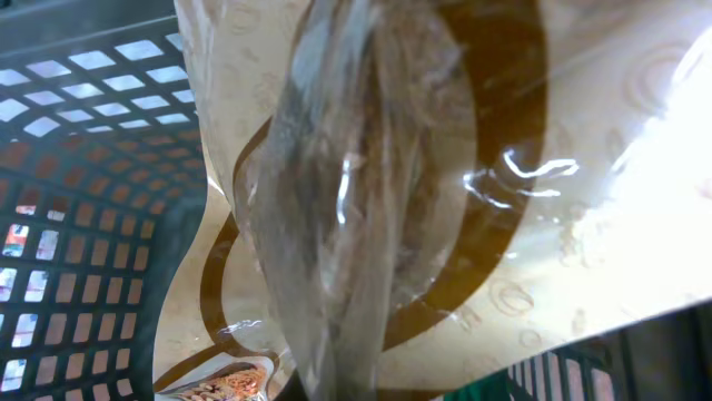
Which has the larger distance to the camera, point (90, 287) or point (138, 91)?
Point (90, 287), I'd say.

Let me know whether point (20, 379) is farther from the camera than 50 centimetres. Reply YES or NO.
NO

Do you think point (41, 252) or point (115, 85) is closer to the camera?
Going with point (115, 85).

